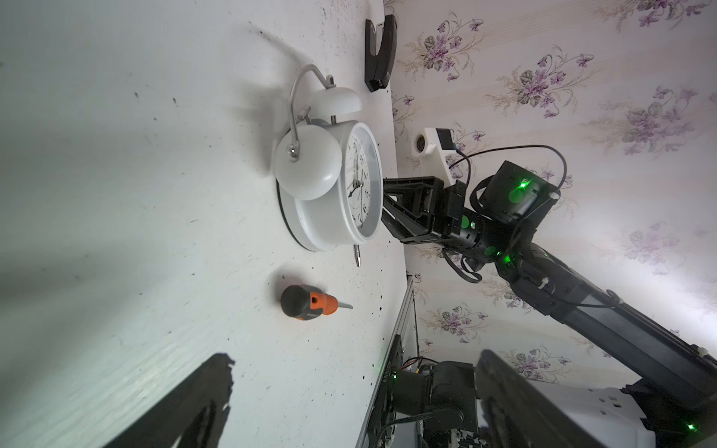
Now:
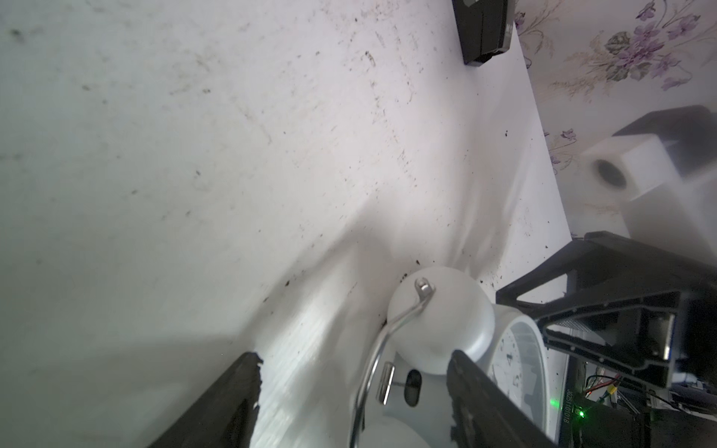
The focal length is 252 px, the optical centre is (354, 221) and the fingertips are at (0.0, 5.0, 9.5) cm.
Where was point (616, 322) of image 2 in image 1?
[410, 199]
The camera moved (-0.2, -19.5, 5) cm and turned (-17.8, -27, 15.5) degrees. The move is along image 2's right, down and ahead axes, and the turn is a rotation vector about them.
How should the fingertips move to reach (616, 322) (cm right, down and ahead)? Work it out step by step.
Match in image 1: (410, 199)
Lens distortion: small
Without the rotation = (410, 199) rotated by (17.8, 27, -15.5) degrees = (551, 55)
Disparity in y = 55 - 322 = -267 px
Pixels from centre = 55 - 221 = -166 px
Depth = (focal length * move down - pixels from centre * move ahead) / disparity = (252 * (-19.5) - (-166) * 5) / (-267) = (-4914 - (-830)) / (-267) = -4084 / (-267) = 15.3 cm
Right of the camera: about 16.0 cm
Down from the camera: about 5.8 cm
From the fingertips = (right, down, depth) - fingertips = (16.0, 5.8, 15.3) - (0.0, 5.0, 9.5) = (16.0, 0.8, 5.8) cm
Between the fingers? no
